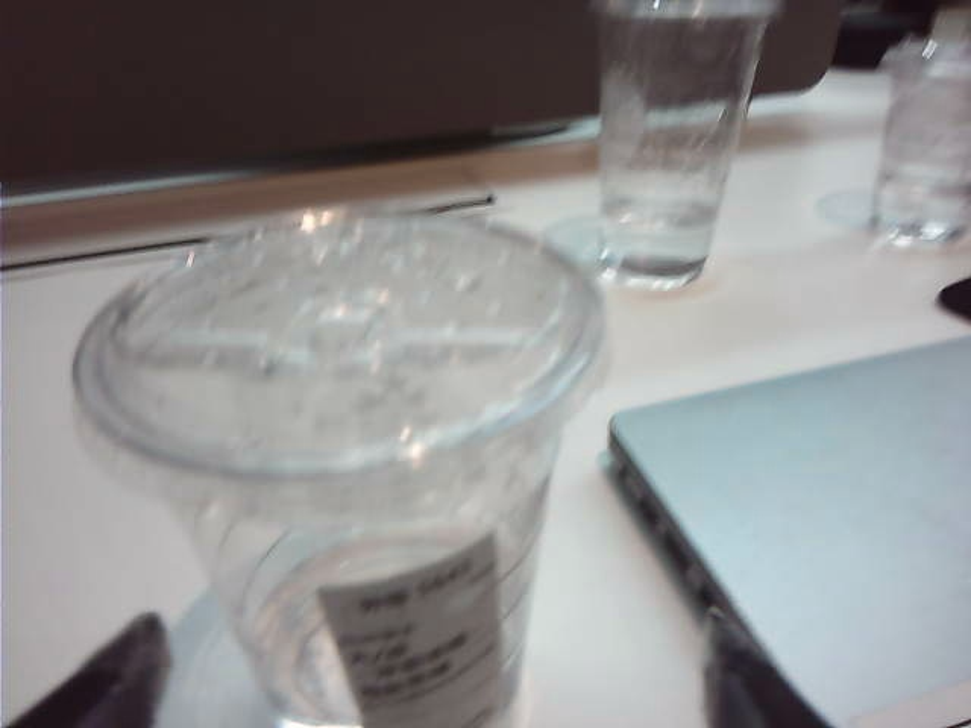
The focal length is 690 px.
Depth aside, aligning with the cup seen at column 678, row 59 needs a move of 95 mm to the right and 46 mm up.
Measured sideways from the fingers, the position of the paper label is 6 mm to the left.
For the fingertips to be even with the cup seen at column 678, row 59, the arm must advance 307 mm.
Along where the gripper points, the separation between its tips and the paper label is 22 mm.
